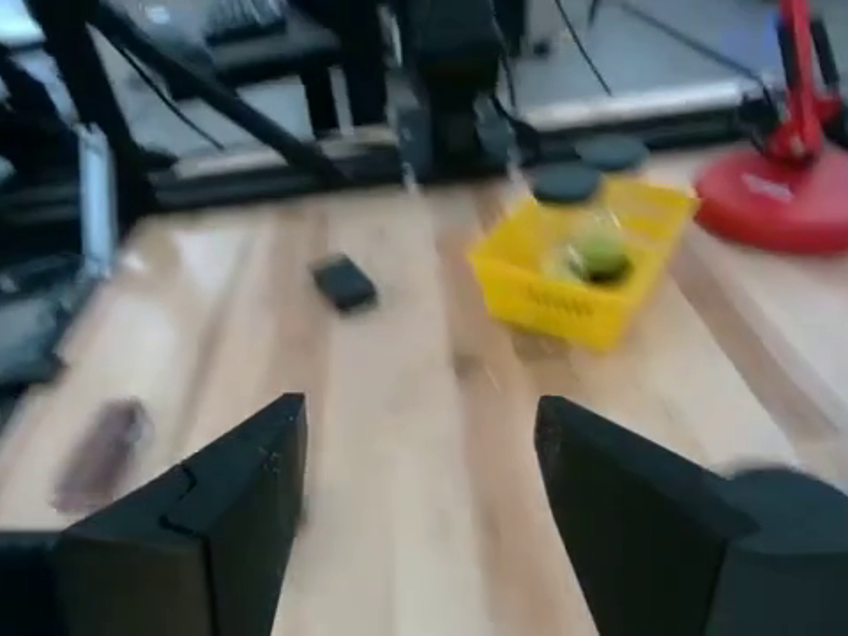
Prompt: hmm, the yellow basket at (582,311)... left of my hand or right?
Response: right

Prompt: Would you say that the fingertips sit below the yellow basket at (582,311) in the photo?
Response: yes

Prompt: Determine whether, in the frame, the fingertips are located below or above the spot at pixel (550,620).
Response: above

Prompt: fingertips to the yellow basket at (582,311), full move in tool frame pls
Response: right 5.0 inches, down 2.6 inches, forward 9.9 inches

